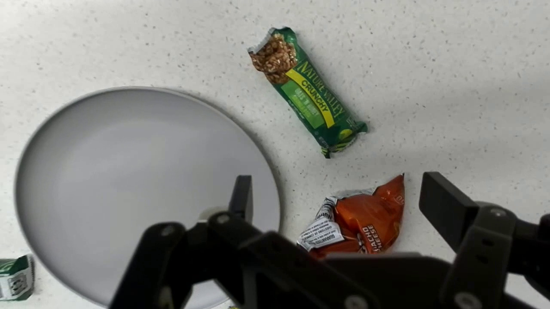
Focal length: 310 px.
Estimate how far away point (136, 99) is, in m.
0.295
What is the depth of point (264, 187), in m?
0.331
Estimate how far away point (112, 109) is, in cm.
29.8
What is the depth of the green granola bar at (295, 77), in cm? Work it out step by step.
Real size ≈ 13.2 cm
Opposite edges: (265, 38), (348, 144)
Apparent size = √((348 - 265)² + (144 - 38)²) = 135 px
Depth = focal length × real size / apparent size = 310 × 13.2 / 135 = 30.3 cm
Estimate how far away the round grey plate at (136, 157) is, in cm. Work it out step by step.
Real size ≈ 25.1 cm
Opposite edges: (23, 232), (246, 134)
Apparent size = √((246 - 23)² + (232 - 134)²) = 244 px
Depth = focal length × real size / apparent size = 310 × 25.1 / 244 = 31.9 cm
